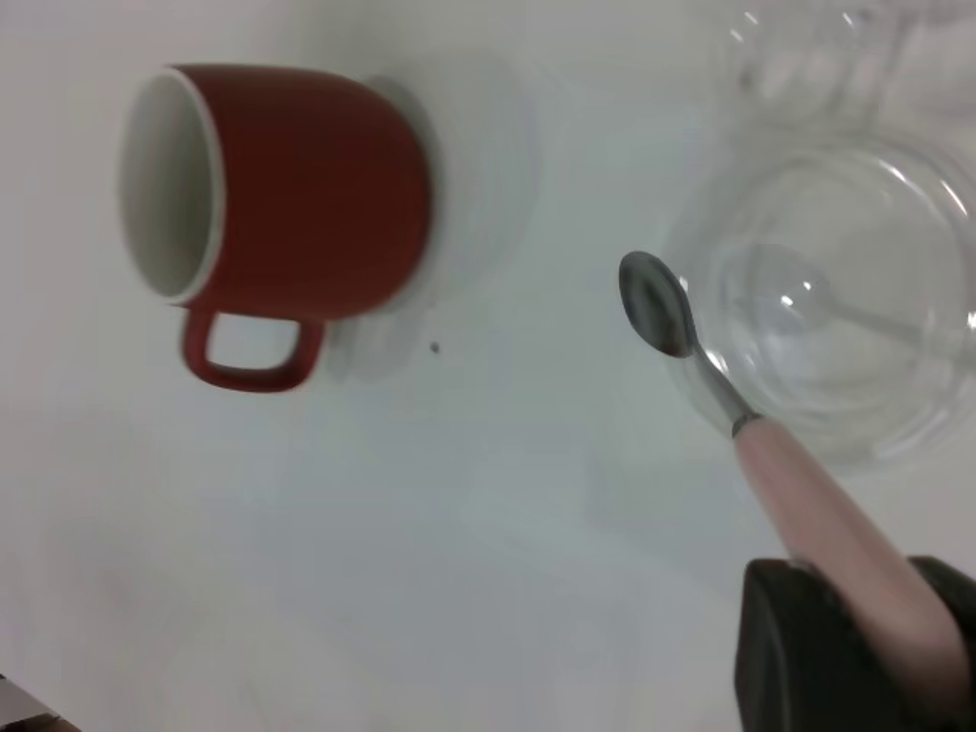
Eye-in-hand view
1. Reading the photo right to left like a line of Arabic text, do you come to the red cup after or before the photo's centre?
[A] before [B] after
[B]
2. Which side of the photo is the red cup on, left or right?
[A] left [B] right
[A]
